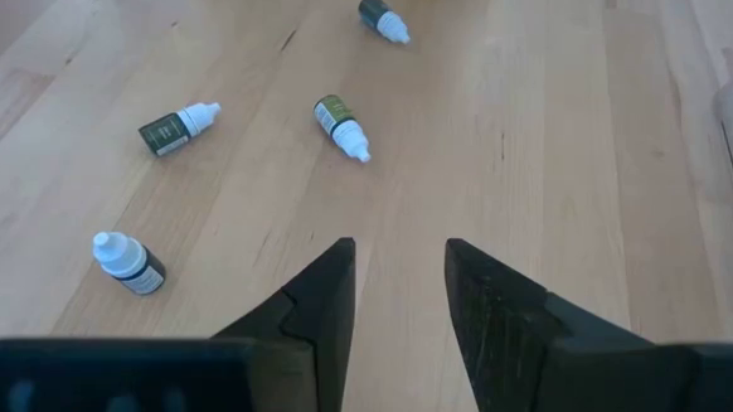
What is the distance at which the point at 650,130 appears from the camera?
27.6 centimetres

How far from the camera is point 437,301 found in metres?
0.210

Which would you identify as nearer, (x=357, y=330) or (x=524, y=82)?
(x=357, y=330)

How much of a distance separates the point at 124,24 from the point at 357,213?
0.762 feet

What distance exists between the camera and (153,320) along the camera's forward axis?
0.644 feet

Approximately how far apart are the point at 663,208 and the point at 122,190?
320 mm

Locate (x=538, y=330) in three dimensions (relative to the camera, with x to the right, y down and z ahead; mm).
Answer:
(27, 20, 64)

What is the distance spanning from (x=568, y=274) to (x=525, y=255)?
0.024 meters

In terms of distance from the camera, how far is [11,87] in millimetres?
260

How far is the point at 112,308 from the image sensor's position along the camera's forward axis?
0.649 feet

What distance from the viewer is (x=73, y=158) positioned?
0.237 meters

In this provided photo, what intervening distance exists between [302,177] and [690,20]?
352 millimetres

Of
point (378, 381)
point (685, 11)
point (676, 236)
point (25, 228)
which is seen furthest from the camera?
point (685, 11)

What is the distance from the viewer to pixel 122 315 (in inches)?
7.73

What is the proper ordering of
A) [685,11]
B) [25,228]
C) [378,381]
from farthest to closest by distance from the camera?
[685,11]
[25,228]
[378,381]

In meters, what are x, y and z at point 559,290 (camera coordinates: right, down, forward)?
(0.103, 0.045, 0.218)

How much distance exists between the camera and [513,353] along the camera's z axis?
72mm

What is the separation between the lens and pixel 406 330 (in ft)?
0.664

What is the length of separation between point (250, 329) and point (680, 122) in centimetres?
33.2

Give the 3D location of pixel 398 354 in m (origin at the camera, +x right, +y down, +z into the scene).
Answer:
(0.015, 0.072, 0.197)

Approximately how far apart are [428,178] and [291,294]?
0.601 ft

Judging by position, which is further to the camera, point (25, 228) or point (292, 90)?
point (292, 90)

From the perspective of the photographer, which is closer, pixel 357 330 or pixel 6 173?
pixel 357 330
